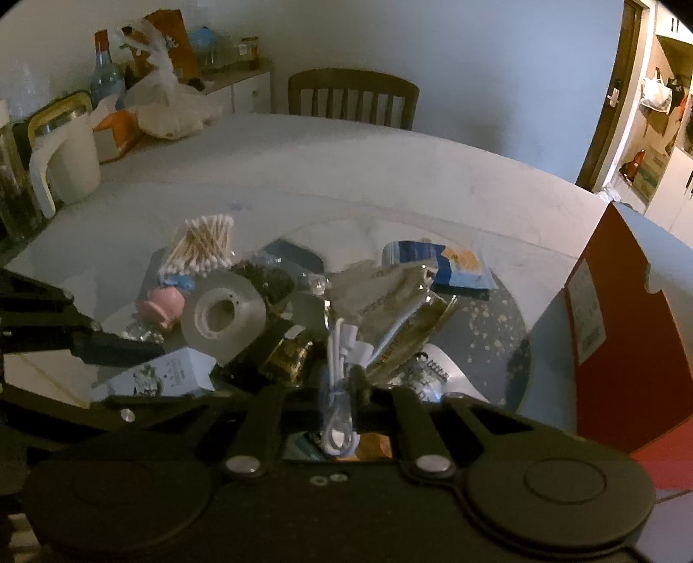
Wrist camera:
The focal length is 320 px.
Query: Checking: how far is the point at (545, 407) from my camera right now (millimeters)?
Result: Depth: 191 mm.
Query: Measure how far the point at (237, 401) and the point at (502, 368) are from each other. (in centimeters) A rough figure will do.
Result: My estimate is 20 cm.
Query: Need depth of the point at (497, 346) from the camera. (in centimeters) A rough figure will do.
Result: About 23 cm.
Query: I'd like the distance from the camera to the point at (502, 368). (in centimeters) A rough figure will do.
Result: About 21 cm from the camera.
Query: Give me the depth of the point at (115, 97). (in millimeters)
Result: Its depth is about 440 mm.
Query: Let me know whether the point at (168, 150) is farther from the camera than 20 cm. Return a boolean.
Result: True
